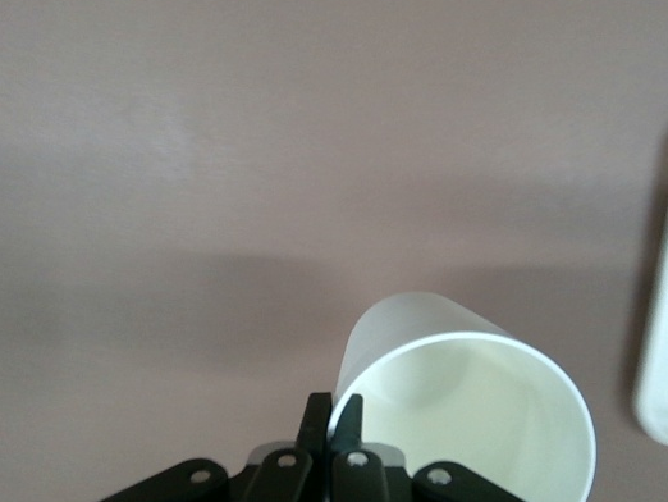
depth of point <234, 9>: 29 centimetres
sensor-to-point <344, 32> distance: 29 centimetres
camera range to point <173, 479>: 11 centimetres
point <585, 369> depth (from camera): 32 centimetres
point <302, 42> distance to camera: 29 centimetres
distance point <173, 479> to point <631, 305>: 30 centimetres
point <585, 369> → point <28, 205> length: 37 centimetres
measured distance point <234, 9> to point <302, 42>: 4 centimetres
